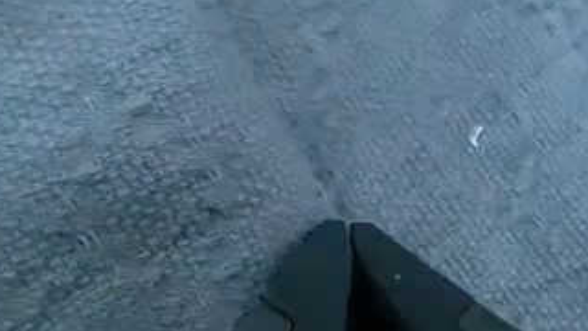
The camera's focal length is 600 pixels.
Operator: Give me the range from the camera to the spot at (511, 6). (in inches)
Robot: I'd say 5.6 inches.
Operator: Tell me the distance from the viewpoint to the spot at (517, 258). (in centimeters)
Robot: About 12.5 centimeters from the camera.
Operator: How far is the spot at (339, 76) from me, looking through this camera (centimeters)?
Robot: Roughly 13.0 centimeters from the viewpoint.
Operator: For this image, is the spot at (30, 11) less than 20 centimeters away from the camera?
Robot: Yep
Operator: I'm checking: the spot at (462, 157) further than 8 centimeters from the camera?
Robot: Yep
